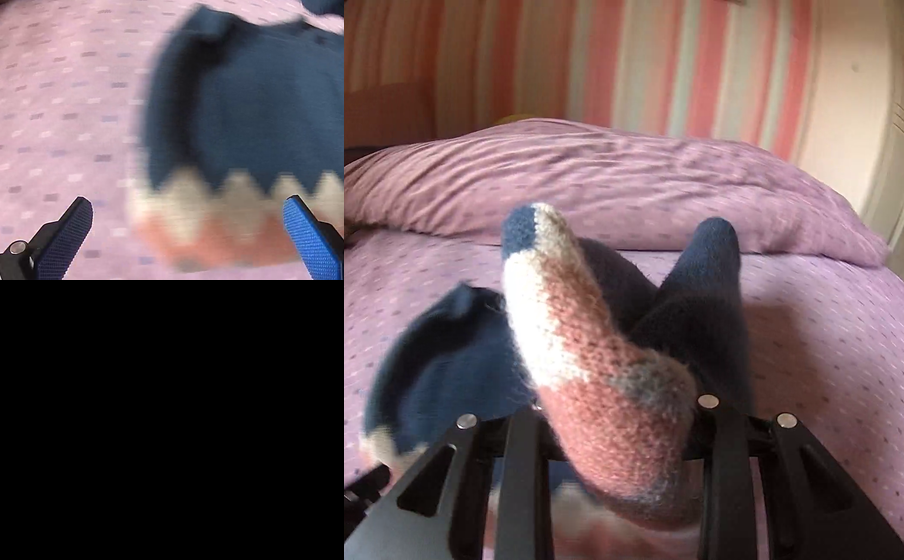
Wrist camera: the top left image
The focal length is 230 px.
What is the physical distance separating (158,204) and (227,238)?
0.054m

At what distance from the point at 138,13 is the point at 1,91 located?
0.257 metres

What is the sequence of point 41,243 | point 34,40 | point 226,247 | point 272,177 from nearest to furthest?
point 41,243
point 226,247
point 272,177
point 34,40

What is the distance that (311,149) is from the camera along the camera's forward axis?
0.633 feet

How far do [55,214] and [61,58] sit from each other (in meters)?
0.225

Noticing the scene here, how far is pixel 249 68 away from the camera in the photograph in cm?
22.2

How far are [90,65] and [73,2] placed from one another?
0.208 meters

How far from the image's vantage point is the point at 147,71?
293 millimetres

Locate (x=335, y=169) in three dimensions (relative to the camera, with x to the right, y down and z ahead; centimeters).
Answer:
(15.0, 2.8, 17.8)

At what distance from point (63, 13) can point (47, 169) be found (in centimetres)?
30.7

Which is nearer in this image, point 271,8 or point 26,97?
point 26,97

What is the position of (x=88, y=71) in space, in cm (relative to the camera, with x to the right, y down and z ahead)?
(-11.3, -9.2, 29.6)

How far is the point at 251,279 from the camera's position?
0.585 ft

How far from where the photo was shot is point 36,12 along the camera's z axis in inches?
15.11

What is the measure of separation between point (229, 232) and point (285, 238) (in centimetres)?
4.6

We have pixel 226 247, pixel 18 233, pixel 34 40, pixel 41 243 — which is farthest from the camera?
pixel 34 40

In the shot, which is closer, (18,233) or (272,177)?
(272,177)

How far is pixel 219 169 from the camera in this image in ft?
0.575

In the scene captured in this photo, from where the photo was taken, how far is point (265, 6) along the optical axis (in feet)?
1.167

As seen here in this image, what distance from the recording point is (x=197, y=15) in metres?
0.250

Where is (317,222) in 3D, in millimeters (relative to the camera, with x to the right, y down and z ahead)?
(60, 35, 79)

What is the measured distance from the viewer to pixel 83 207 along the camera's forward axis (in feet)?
0.329

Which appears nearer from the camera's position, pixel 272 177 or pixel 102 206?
pixel 272 177
